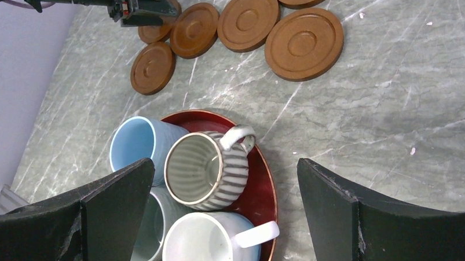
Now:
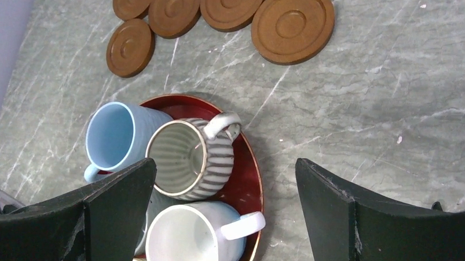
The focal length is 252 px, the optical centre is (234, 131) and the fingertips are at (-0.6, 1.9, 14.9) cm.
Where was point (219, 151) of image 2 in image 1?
[234, 162]
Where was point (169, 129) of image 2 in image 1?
[187, 141]
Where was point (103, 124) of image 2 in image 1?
[126, 137]
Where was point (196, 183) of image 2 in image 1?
[211, 192]
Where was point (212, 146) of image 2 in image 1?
[228, 156]
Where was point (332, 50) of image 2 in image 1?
[342, 66]
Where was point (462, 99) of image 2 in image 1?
out of view
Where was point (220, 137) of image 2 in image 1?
[236, 149]
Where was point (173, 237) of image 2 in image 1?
[190, 244]
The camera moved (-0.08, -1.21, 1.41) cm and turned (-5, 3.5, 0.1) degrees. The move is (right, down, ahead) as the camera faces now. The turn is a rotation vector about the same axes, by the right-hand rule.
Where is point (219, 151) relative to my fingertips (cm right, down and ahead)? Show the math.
In image 1: (234, 162)
Lens distortion: small
With the camera's turn undone = (234, 162) rotated by (5, -3.5, -0.1) degrees = (219, 140)
Parallax in y = 140 - 151 = -11 px
Pixels from centre = 140 - 131 = 9 px
Depth = (focal length * move down - pixels from centre * move ahead) / parallax = (252 * (-1.21) - 9 * 1.41) / (-11) = (-304.92 - 12.69) / (-11) = -317.61 / (-11) = 28.9 cm
Right of the camera = (x - centre x) * depth / focal length = (219 - 234) * 28.9 / 252 = -1.7 cm
Down from the camera = (y - centre y) * depth / focal length = (151 - 131) * 28.9 / 252 = 2.3 cm
From the fingertips = (right, down, depth) - fingertips = (-1.7, 2.3, 28.9) - (-0.6, 1.9, 14.9) = (-1.1, 0.4, 14.0) cm
Would the fingertips close on that exact spot? no
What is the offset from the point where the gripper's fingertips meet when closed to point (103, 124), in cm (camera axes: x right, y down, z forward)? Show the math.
In image 1: (126, 137)
Lens distortion: small
With the camera's turn undone = (126, 137) rotated by (5, -3.5, -0.1) degrees = (107, 115)
Parallax in y = 115 - 124 = -9 px, too small to triangulate
Depth ≈ 34.8 cm
Right of the camera = (x - centre x) * depth / focal length = (103 - 234) * 34.8 / 252 = -18.1 cm
Down from the camera = (y - centre y) * depth / focal length = (124 - 131) * 34.8 / 252 = -1.0 cm
From the fingertips = (right, down, depth) - fingertips = (-18.1, -1.0, 34.8) - (-0.6, 1.9, 14.9) = (-17.5, -2.9, 19.9) cm
Would the fingertips close on that exact spot? no
